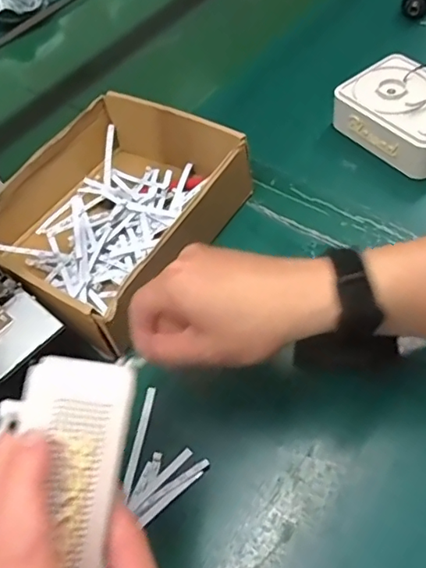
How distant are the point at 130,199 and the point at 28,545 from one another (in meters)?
0.35

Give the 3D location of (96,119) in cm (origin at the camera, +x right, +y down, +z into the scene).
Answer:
(-11.7, -16.9, 53.6)

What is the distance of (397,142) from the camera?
48.2 cm

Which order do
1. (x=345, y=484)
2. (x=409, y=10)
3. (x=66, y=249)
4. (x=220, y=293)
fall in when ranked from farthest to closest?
(x=409, y=10) → (x=66, y=249) → (x=345, y=484) → (x=220, y=293)

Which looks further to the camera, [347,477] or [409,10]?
[409,10]

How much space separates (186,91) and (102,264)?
2.780ft

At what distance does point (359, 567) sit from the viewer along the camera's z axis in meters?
0.33

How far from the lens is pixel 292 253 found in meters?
0.47

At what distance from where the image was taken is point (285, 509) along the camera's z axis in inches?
13.86

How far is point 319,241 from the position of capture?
0.47 m

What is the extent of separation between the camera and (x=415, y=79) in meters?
0.51

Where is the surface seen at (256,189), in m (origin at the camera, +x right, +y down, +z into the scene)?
(0.044, -0.095, 0.512)

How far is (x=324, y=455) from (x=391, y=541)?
0.212ft

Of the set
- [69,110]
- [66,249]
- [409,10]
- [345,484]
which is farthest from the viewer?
[69,110]

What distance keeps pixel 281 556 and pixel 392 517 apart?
7.5cm

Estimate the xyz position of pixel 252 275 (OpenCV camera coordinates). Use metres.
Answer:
(0.025, -0.006, 0.320)

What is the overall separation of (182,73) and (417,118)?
81.8cm

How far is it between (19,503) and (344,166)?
1.399ft

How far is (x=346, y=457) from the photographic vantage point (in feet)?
1.19

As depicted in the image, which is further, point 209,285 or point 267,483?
point 267,483

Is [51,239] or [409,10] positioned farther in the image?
[409,10]

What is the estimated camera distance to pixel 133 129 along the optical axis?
0.54m

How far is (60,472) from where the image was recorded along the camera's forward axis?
23.5cm
